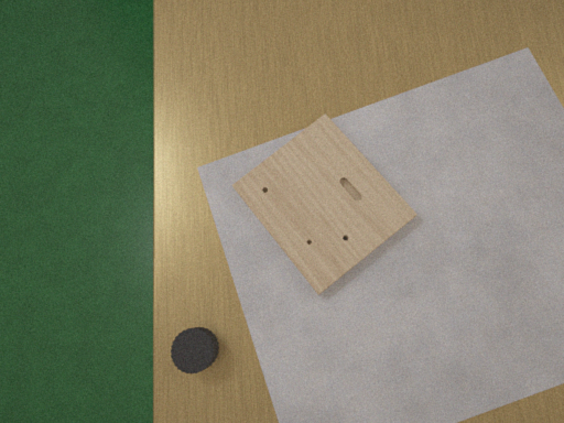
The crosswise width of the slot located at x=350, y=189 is 0.8 cm.
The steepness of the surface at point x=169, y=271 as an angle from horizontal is 0 degrees.
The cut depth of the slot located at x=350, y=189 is 0.5 cm.
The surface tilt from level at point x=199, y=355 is 0 degrees.
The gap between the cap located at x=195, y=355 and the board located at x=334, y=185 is 9.5 cm.
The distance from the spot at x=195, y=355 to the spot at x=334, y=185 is 19.3 cm.
